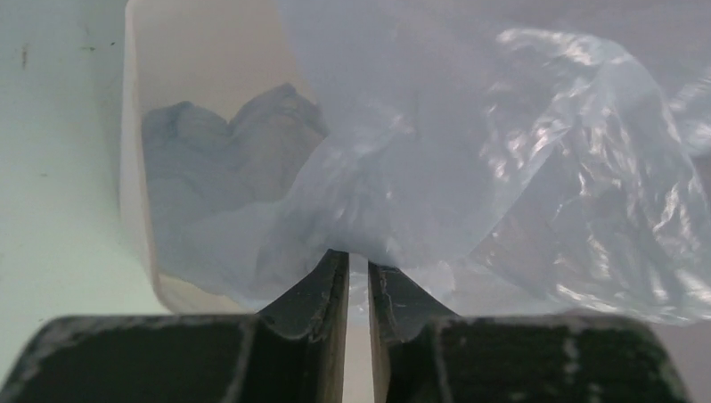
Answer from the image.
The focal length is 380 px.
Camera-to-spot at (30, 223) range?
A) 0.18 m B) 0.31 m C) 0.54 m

B

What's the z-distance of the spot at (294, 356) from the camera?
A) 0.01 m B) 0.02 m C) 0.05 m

C

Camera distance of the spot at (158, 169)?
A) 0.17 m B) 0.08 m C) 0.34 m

C

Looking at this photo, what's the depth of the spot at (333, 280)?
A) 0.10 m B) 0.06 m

A

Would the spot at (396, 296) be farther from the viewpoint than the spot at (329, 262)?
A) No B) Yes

A

